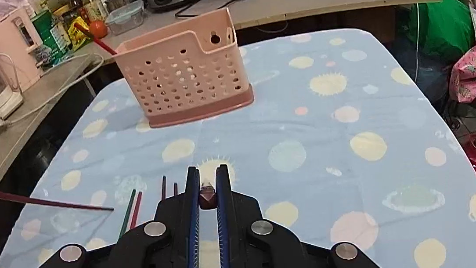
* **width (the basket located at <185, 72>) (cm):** 18.1
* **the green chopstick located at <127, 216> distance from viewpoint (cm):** 32.3
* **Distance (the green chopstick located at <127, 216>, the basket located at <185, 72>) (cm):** 22.1
